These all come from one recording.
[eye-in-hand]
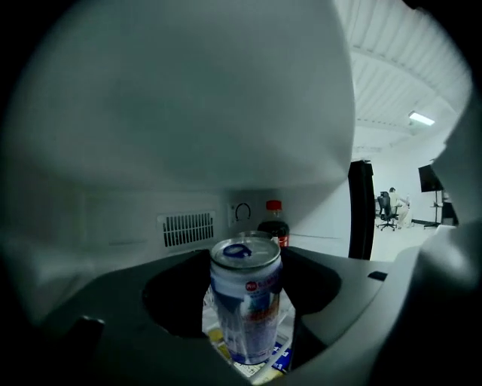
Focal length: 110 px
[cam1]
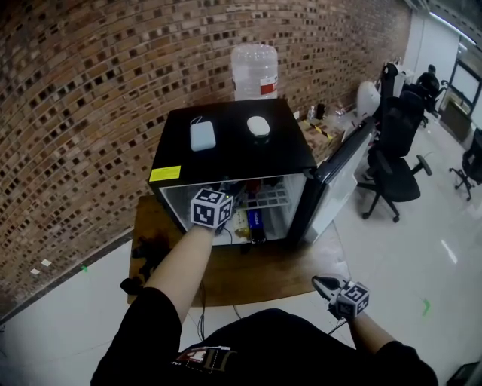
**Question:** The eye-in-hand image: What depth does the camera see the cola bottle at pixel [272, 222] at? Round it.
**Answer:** 20 cm

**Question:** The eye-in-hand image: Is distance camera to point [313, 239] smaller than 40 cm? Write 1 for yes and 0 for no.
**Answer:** 1

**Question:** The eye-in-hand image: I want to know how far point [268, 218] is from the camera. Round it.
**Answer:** 21 cm

